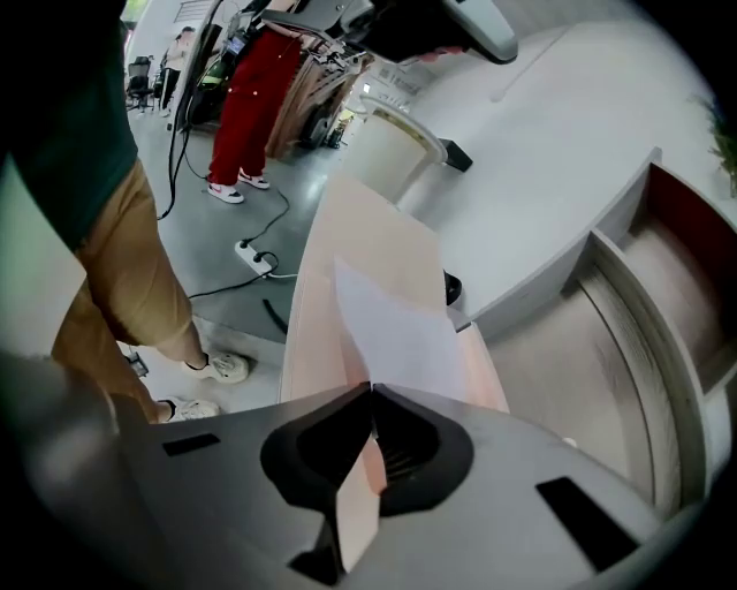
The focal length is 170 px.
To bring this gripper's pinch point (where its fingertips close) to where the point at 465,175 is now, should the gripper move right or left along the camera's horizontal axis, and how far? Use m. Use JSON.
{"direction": "right", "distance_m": 0.443}

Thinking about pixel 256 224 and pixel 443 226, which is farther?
pixel 256 224

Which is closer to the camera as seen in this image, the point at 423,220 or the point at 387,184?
the point at 387,184

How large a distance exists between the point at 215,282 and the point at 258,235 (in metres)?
0.360

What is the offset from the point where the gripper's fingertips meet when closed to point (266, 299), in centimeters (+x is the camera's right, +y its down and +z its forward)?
(-43.8, -4.8, 57.2)

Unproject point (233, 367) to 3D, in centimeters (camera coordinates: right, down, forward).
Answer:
(-64.3, 32.4, 65.8)

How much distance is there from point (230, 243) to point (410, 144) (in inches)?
36.19

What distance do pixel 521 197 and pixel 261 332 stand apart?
39.32 inches

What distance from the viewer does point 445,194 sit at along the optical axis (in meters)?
0.754

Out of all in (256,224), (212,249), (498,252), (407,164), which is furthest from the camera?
(256,224)

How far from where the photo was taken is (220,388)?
0.608m

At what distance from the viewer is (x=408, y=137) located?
47.7cm

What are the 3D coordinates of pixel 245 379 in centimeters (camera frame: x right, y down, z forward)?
(-60.5, 39.8, 69.2)

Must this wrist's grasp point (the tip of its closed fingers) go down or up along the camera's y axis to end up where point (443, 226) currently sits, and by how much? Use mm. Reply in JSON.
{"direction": "up", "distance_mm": 366}

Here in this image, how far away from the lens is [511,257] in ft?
1.258

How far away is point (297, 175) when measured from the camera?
134.4 cm

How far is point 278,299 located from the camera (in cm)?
70.4

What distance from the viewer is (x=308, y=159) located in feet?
5.371

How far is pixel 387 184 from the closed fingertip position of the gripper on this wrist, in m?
0.714

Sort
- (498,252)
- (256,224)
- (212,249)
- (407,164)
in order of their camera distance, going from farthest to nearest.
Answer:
(256,224) → (212,249) → (407,164) → (498,252)

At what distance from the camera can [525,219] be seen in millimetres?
360

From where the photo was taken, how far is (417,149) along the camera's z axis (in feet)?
1.653

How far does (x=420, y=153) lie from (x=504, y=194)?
328mm

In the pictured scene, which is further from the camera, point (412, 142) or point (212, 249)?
point (212, 249)

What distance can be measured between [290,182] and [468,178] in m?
1.342

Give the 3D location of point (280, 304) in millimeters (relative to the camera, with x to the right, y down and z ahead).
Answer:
(-386, 30, 695)

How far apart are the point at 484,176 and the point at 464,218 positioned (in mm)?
200
